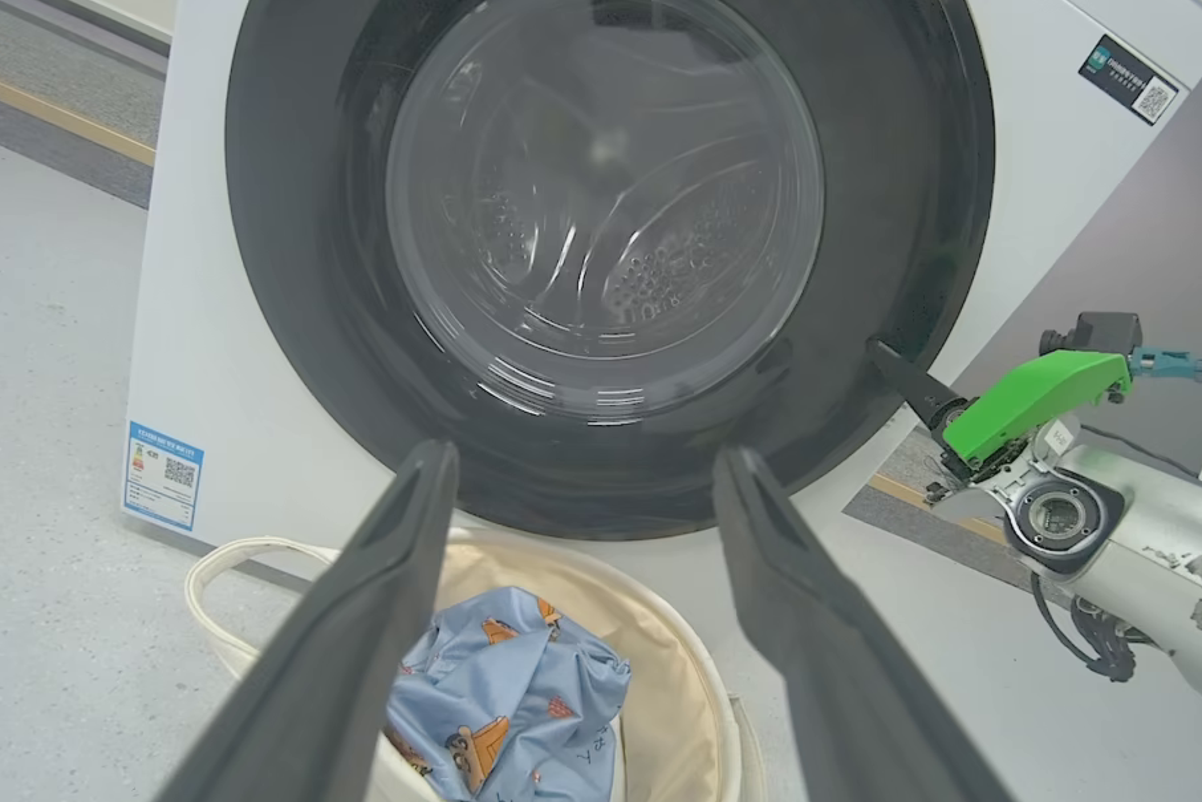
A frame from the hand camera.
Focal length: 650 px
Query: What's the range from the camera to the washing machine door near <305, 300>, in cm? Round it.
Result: Approximately 45 cm.
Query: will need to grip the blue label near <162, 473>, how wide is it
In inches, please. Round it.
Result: Approximately 3 in.
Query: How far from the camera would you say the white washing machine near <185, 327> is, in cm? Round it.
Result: Approximately 51 cm.
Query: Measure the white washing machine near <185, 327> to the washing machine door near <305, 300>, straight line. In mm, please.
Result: Approximately 135 mm.
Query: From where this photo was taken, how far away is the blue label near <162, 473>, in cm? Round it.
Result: Approximately 59 cm.
